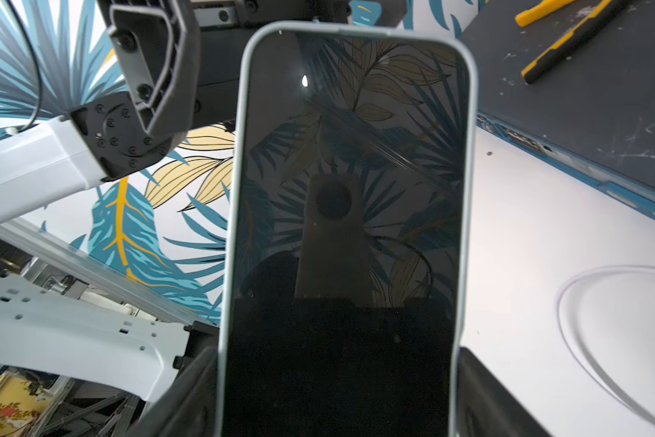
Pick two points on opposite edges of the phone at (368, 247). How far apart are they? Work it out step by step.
Real size ≈ 7.4 cm
Edge pixels: (227, 239), (466, 254)
Size in the image = sqrt((466 - 227)^2 + (254 - 239)^2) = 239 px
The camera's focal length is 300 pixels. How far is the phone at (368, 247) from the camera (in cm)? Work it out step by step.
Depth = focal length * real size / size in the image = 300 * 7.4 / 239 = 9.3 cm
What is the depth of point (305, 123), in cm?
9.2
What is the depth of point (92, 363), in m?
0.30
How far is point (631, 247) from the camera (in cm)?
21.7
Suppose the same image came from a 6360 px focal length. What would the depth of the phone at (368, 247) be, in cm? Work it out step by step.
Depth = focal length * real size / size in the image = 6360 * 7.4 / 239 = 196.9 cm
